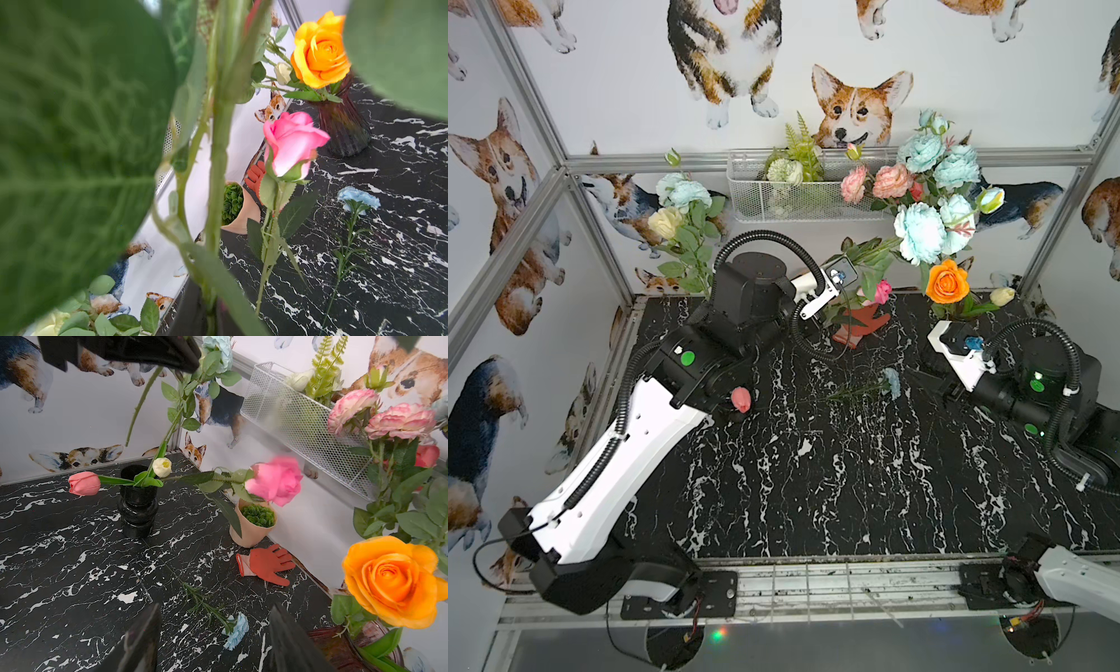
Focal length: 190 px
(1) From where the camera stands, is the surface at (374, 300) or the surface at (351, 213) closer?
Solution: the surface at (374, 300)
(2) please estimate depth for the dark ribbed vase near (344, 128)
A rough figure will do.
Solution: 17 in
(3) By how much does the camera's distance to the surface at (352, 114) exceed its distance to the surface at (282, 74)? A rough figure will do.
Solution: 3 in
(4) What's the distance to the surface at (397, 284) from the camera position? A rough figure will do.
Solution: 15 in
(5) So how far away from us is the surface at (374, 296) in this picture? A rough figure will do.
Solution: 15 in
(6) How distant is the surface at (351, 213) from the dark ribbed vase near (344, 128)? A rough figure will do.
Solution: 7 in
(7) Distance of the surface at (360, 275) from the lens? A rough figure will do.
Solution: 16 in
